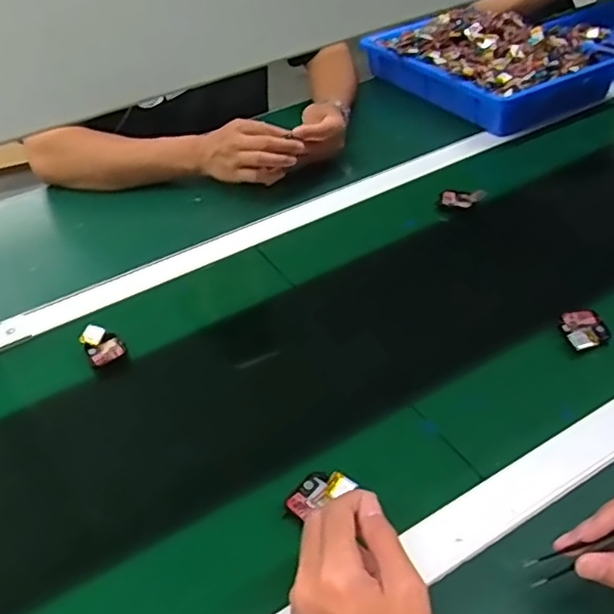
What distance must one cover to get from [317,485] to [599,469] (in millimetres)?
225

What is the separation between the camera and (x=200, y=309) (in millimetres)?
1214

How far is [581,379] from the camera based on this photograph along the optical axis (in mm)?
568

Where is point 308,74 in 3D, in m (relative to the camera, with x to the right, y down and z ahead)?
(0.003, -0.404, 1.075)

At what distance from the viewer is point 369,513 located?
403 mm

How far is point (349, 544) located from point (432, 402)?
0.21 metres

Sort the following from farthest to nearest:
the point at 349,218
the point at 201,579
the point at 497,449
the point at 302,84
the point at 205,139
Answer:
the point at 302,84 > the point at 349,218 > the point at 205,139 > the point at 497,449 > the point at 201,579

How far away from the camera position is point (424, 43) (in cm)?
101.7

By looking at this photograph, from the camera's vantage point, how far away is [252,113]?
116.0 centimetres

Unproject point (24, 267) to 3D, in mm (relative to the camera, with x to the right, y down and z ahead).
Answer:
(-356, -50, 779)

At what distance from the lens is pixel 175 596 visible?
1.515 feet

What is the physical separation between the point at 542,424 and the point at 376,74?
0.76 metres

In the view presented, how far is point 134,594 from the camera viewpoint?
46.0cm

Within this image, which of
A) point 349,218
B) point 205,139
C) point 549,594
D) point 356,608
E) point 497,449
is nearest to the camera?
point 356,608

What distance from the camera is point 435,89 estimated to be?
0.96 metres

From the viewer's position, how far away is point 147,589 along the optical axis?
46.2 centimetres

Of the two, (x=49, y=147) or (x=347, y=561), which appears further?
(x=49, y=147)

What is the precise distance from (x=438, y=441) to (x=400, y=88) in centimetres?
70.4

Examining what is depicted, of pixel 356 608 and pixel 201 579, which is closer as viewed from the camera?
pixel 356 608

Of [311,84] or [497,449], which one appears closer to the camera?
[497,449]

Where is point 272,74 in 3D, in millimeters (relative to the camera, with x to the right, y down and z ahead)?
(-62, -420, 1117)

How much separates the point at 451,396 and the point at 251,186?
44.8cm

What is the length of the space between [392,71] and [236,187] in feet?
1.24
